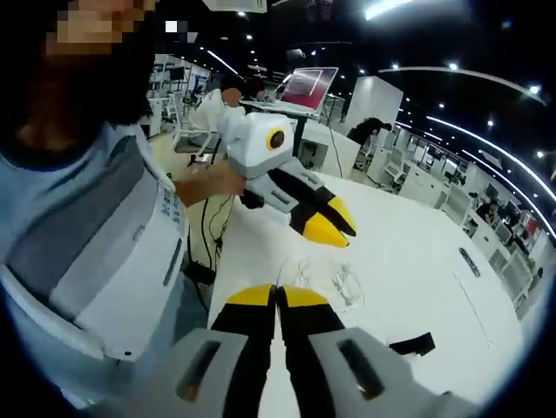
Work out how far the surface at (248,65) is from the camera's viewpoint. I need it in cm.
It's roughly 467 centimeters from the lens.

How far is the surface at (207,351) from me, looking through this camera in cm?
About 5 centimeters from the camera.

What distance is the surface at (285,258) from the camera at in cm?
Looks like 20 centimeters.

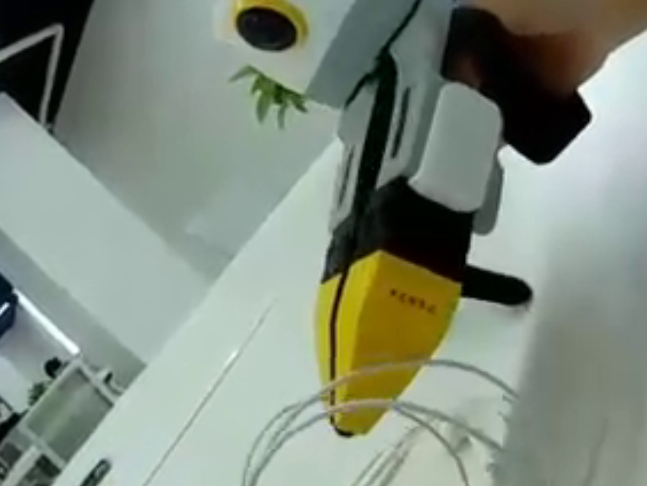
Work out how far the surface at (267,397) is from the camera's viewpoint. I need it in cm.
It's roughly 35 centimeters from the lens.

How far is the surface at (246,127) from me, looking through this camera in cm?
About 290 centimeters from the camera.

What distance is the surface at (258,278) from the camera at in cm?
Looks like 75 centimeters.

